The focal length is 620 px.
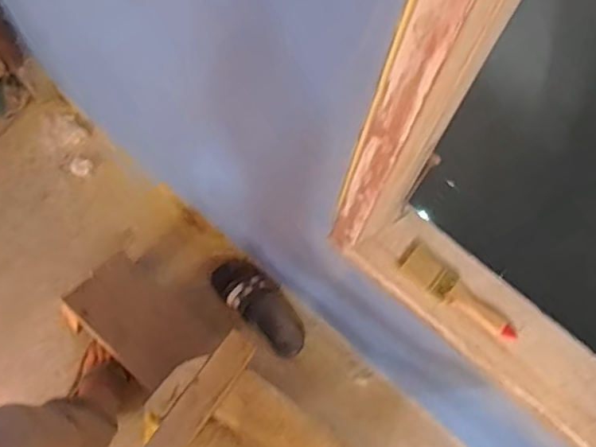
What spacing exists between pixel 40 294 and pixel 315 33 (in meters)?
0.81

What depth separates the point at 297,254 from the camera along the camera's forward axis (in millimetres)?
1169

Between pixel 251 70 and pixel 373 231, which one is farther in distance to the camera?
pixel 251 70

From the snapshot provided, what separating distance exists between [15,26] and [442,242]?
0.91m

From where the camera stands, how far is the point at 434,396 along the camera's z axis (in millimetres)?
1130

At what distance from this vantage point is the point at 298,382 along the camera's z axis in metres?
1.36

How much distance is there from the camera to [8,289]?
133.6 centimetres

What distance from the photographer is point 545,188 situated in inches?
65.18

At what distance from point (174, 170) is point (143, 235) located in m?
0.27

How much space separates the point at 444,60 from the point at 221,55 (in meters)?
0.69

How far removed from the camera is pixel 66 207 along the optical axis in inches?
55.06

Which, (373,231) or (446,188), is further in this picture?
(446,188)

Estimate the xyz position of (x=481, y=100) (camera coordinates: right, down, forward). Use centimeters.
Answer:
(48.1, -32.2, 164.3)

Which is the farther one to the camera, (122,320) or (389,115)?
(122,320)

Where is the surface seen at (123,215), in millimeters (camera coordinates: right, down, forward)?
(-390, -17, 1387)

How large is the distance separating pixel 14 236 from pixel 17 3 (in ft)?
1.66

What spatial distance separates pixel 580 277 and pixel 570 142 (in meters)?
0.89

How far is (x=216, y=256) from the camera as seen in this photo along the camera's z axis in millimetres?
1405

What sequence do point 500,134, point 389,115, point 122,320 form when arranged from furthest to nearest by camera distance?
1. point 500,134
2. point 122,320
3. point 389,115

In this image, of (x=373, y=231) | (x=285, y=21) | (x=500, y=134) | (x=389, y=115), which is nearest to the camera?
(x=389, y=115)

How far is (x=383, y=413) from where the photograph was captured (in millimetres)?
1309

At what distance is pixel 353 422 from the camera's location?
1327 millimetres

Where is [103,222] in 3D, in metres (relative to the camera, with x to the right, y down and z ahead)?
(-0.439, -0.003, 1.393)
